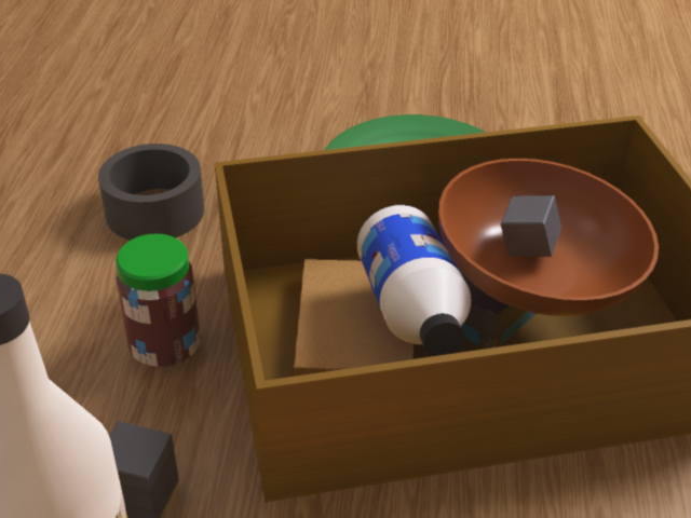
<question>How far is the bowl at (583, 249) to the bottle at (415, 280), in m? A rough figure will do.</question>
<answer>0.18</answer>
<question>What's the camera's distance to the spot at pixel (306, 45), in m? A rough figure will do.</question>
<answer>1.24</answer>
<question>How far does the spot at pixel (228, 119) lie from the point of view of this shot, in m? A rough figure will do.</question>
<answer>1.11</answer>
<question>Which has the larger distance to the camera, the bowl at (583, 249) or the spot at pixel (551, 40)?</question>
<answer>spot at pixel (551, 40)</answer>
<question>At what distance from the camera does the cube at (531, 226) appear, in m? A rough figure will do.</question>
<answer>0.79</answer>
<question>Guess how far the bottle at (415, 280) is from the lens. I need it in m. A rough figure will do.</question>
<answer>0.73</answer>
